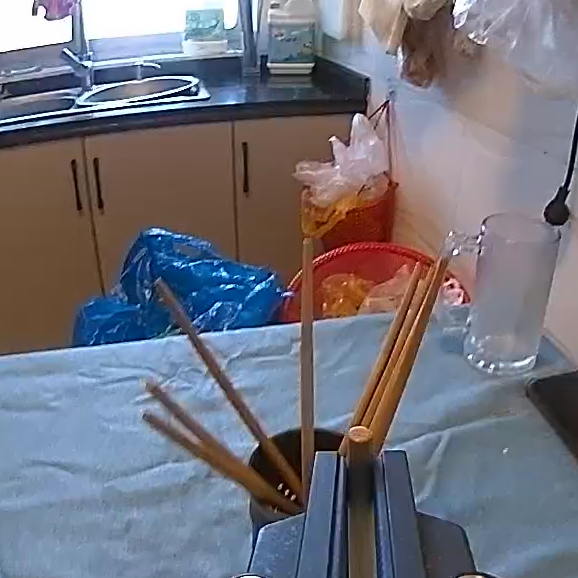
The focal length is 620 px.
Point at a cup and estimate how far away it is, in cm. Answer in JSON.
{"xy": [518, 251], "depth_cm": 56.9}
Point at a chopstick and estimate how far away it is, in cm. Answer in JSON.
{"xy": [218, 458], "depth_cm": 28.9}
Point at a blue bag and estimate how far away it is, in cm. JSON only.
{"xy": [218, 291], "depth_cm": 84.6}
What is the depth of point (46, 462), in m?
0.469
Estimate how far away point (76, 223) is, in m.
1.400
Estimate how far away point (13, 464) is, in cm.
45.9
